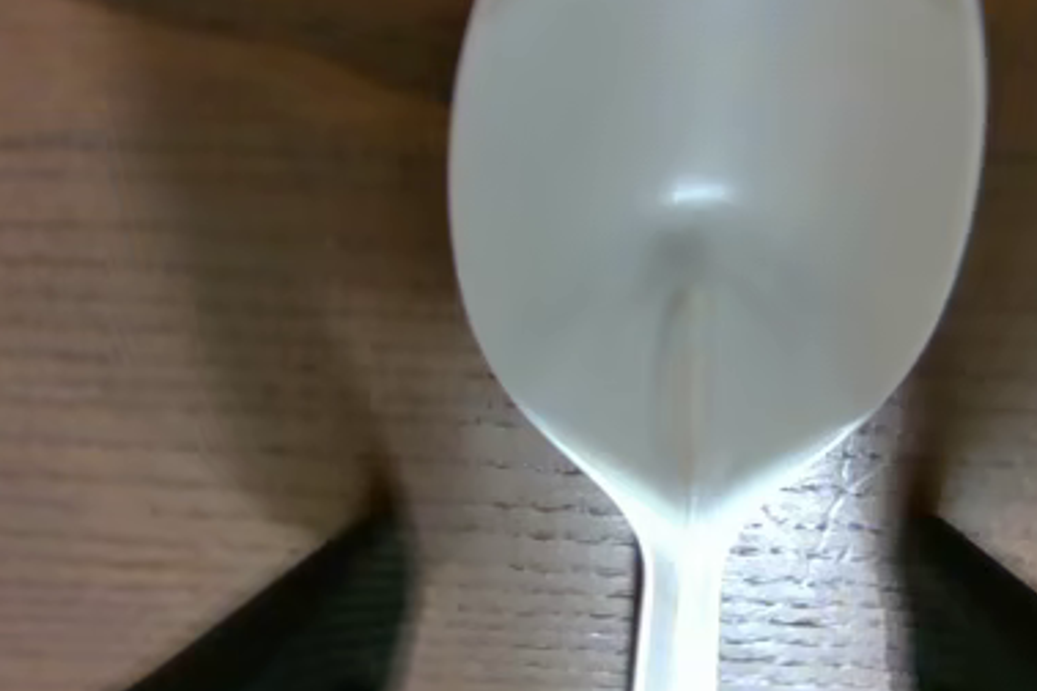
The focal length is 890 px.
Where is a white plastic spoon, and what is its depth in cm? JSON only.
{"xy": [722, 89], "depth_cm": 6.4}
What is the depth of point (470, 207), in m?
0.065
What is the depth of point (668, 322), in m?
0.072
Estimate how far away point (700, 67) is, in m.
0.063
